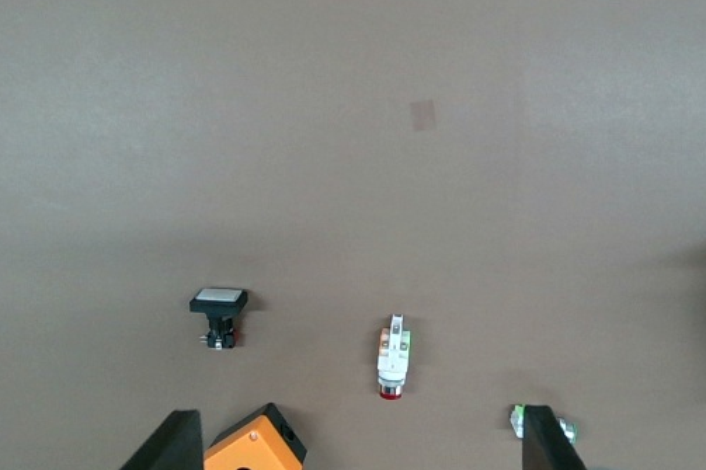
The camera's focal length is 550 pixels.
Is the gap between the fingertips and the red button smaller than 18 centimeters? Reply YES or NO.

NO

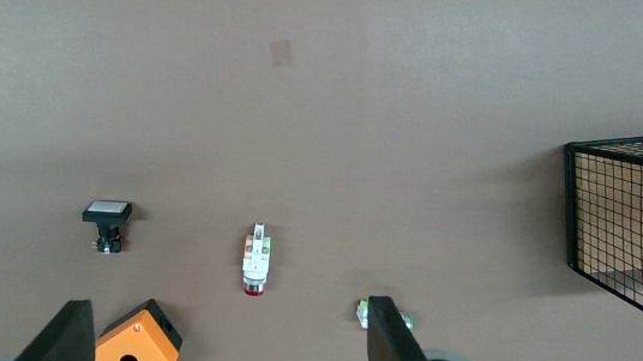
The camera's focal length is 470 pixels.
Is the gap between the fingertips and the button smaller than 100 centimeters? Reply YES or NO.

YES

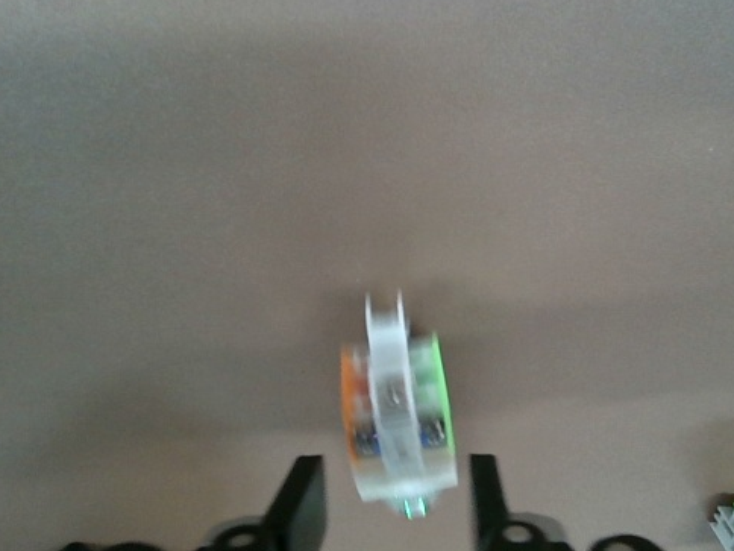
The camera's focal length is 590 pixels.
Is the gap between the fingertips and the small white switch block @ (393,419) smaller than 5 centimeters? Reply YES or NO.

YES

